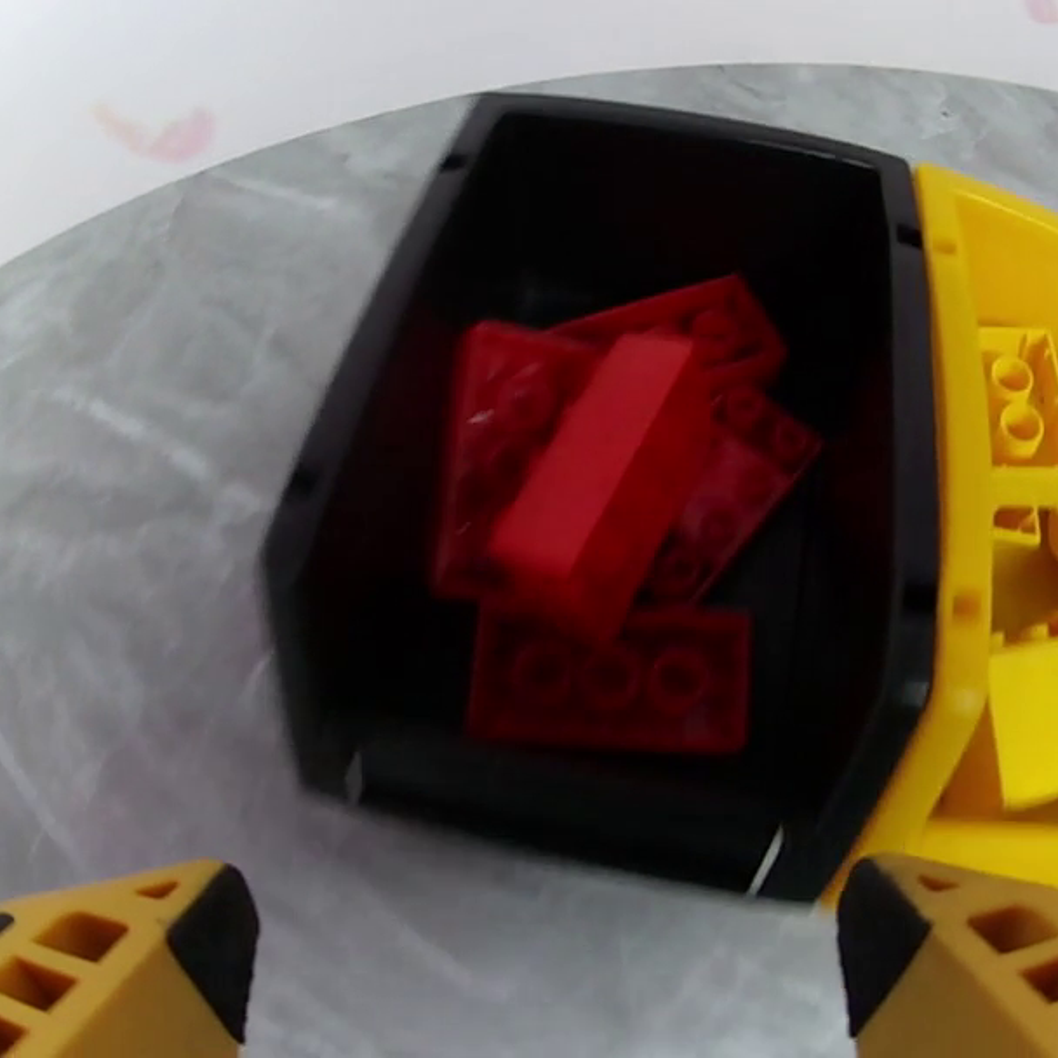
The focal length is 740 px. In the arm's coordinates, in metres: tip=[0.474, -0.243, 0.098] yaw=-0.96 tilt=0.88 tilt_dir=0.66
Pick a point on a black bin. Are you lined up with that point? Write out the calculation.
Black bin: pixel (639, 192)
Going straight down, the gripper lands at: (578, 875)
Gap right in the image ≈ 0.021 m
Gap up in the image ≈ 0.171 m
Image right, in the arm's axes = (cos(yaw), sin(yaw)) = (cos(-0.96), sin(-0.96)) = (0.574, -0.819)
Image up, in the arm's axes = (-sin(yaw), cos(yaw)) = (0.819, 0.574)
Move = gap right × image right + gap up × image up = 0.021 × (0.574, -0.819) + 0.171 × (0.819, 0.574) = (0.152, 0.081) m
Goal = tip + move = (0.474, -0.243) + (0.152, 0.081) = (0.626, -0.162) m
Length of the move = √(0.152² + 0.081²) = 0.172 m
Lined up (within 0.02 m)? 0.172 ≥ 0.02, so no
